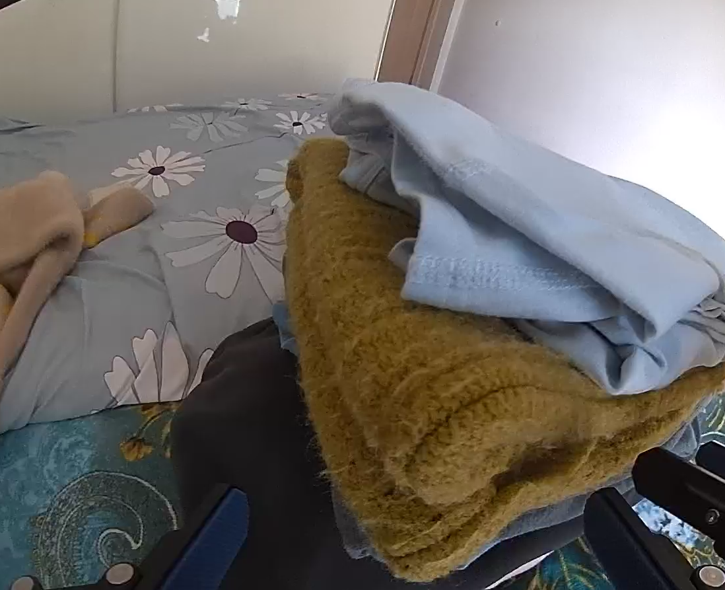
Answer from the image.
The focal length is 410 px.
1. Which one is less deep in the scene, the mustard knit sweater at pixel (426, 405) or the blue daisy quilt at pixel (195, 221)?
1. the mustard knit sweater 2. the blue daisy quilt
1.
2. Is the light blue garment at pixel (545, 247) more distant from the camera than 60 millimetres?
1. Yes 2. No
1.
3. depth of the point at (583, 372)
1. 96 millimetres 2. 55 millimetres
1.
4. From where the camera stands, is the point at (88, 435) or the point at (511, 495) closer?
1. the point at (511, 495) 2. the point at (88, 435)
1.
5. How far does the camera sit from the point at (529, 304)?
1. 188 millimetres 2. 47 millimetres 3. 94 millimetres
3.
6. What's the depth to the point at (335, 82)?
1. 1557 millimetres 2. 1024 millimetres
1.
